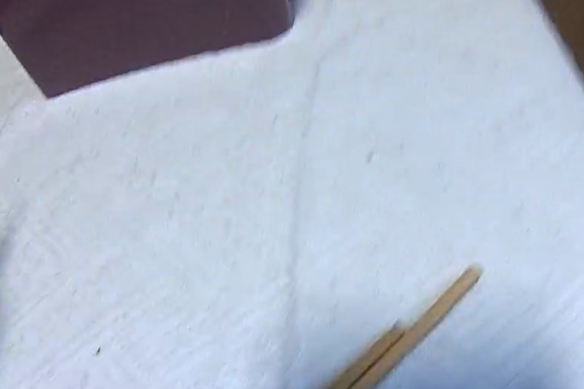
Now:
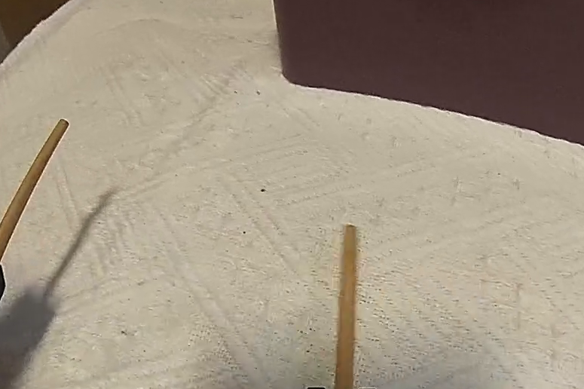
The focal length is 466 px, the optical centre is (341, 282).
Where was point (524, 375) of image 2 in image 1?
[148, 233]
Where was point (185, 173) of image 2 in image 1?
out of view
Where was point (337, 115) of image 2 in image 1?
[68, 109]
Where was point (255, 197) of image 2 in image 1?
[14, 185]
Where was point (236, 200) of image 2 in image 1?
[4, 192]
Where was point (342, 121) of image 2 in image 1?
[69, 112]
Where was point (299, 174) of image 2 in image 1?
[38, 160]
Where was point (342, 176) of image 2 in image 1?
[61, 150]
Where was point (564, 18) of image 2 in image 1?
out of view
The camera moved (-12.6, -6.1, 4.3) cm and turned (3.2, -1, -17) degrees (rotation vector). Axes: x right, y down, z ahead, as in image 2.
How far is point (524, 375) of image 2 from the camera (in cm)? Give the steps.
In image 1: (148, 233)
Lens distortion: too large to triangulate
Depth: about 13.8 cm
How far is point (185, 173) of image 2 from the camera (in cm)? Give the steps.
In image 1: out of view, so can't triangulate
Depth: about 18.3 cm
